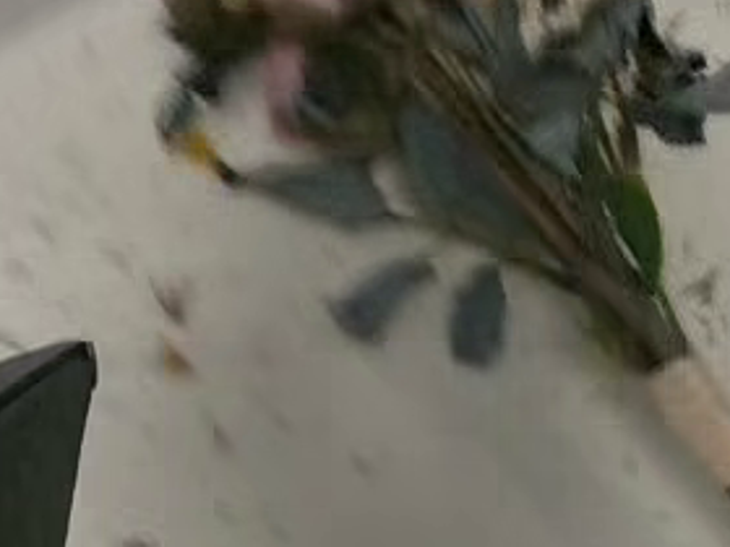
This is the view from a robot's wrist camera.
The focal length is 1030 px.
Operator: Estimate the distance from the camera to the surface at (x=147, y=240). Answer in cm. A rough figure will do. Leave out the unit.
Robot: 26
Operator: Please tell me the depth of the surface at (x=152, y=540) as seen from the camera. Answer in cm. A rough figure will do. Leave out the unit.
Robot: 22
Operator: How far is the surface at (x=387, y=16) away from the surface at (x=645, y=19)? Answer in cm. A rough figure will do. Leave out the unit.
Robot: 5
